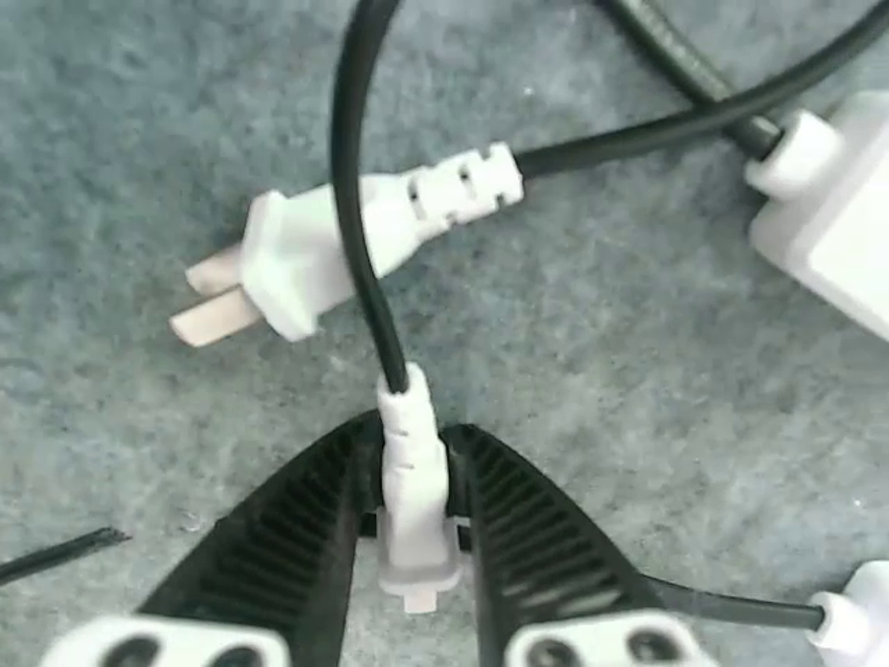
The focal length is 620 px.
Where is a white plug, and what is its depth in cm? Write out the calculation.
Pixel: (411, 521)
Endpoints: (382, 488), (447, 486)
Apparent span = sqrt((447 - 382)**2 + (488 - 486)**2) = 65 px
True span ~ 1.1 cm
Distance from the camera = focal length * true span / apparent span = 620 * 1.1 / 65 = 10.5 cm
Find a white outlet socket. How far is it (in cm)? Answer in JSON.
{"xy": [834, 229], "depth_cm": 9.1}
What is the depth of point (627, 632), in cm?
7.7
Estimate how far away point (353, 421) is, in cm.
11.9
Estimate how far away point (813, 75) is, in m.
0.096
